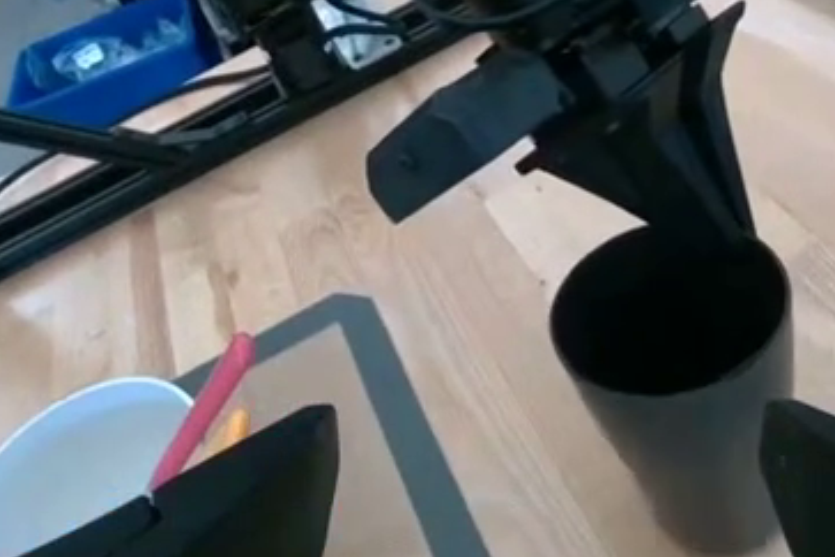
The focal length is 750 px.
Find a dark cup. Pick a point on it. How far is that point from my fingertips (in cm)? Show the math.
Where the fingertips would meet: at (545, 431), depth ≈ 10.9 cm
Dark cup: at (668, 321), depth ≈ 28.9 cm
Ahead = object depth − fingertip depth = 28.9 − 10.9 = 18.0 cm
Right of the fingertips ≈ 6.5 cm
Down from the fingertips ≈ -1.2 cm
Straight-line distance = √(ahead² + right² + down²) = √(18.0² + 6.5² + (-1.2)²) = 19.2 cm
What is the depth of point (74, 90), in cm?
196.1
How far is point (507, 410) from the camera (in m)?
0.40
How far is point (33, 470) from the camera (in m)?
0.40
